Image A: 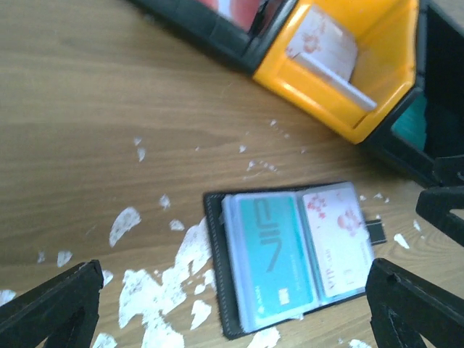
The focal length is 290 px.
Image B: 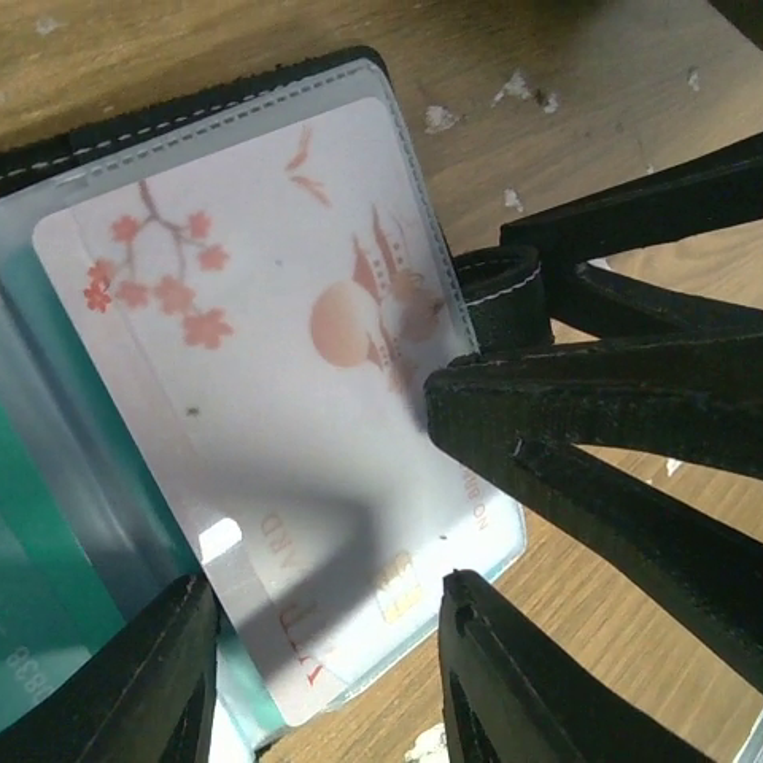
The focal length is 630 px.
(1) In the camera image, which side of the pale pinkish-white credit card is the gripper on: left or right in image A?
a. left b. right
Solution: a
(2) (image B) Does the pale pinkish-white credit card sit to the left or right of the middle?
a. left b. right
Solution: a
